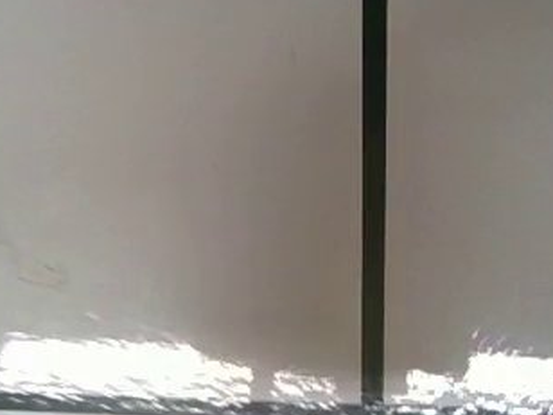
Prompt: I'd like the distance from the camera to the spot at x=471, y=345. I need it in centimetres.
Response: around 12.8 cm

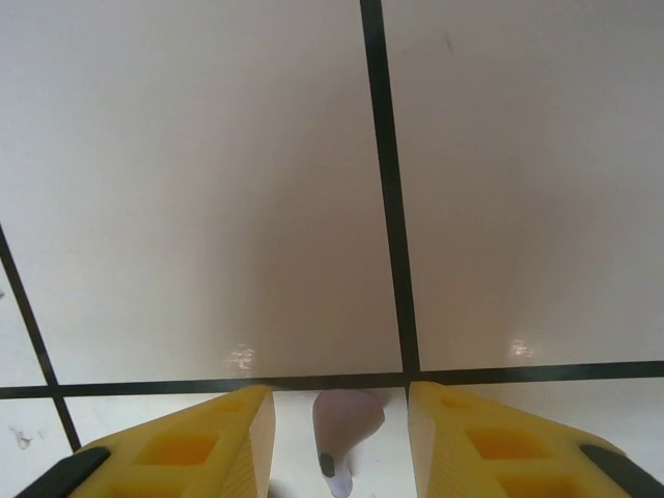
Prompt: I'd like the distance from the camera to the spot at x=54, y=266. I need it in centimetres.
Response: around 10.3 cm

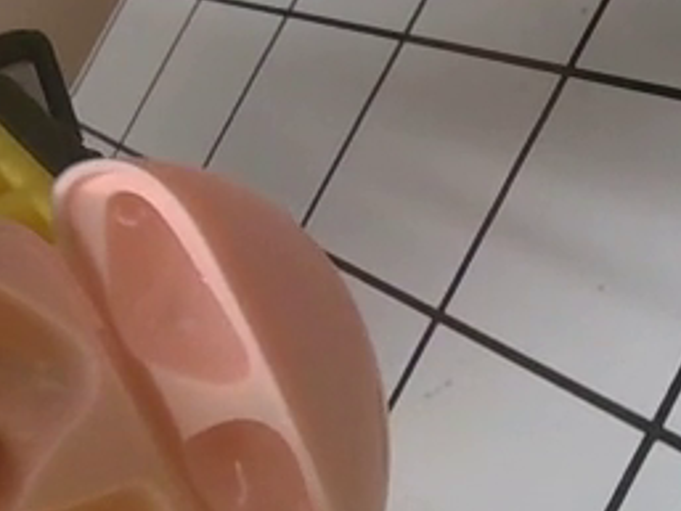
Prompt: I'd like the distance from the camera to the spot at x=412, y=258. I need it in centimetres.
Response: around 39.7 cm

